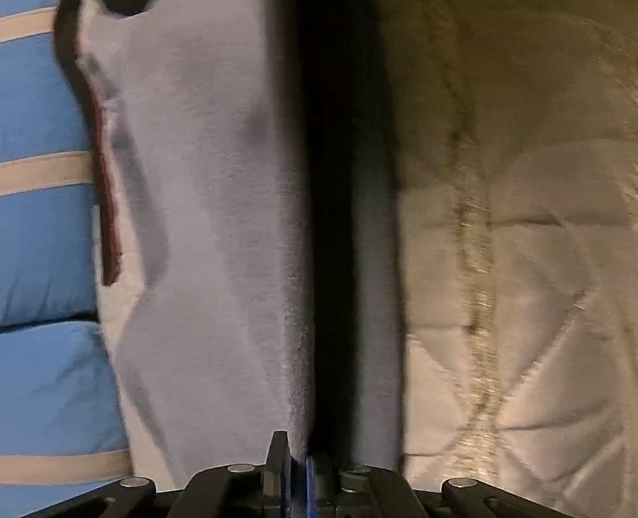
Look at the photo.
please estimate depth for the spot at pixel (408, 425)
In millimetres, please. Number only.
142
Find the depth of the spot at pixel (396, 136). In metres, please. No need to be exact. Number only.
0.14
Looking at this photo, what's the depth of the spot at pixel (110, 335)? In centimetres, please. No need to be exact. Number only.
54
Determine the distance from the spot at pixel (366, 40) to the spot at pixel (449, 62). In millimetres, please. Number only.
29
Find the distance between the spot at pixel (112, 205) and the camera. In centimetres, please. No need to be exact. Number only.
49
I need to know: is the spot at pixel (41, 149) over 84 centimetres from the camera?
no
